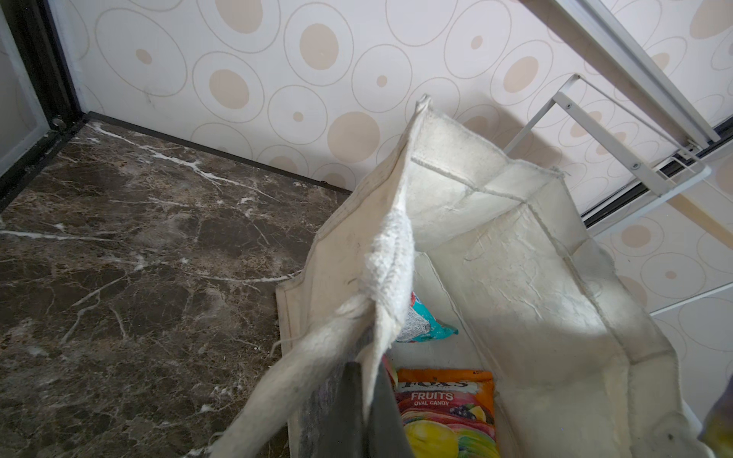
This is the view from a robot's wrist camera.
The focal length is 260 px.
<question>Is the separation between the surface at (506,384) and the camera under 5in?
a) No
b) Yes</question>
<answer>a</answer>
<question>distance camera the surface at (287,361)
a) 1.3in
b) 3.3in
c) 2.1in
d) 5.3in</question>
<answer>b</answer>
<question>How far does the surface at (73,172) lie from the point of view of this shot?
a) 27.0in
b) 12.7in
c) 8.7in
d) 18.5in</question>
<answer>b</answer>
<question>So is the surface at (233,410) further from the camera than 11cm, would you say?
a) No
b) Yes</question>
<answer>b</answer>
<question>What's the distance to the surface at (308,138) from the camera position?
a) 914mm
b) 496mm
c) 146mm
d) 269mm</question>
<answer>b</answer>
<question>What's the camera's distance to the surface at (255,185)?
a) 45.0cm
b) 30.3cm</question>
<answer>a</answer>
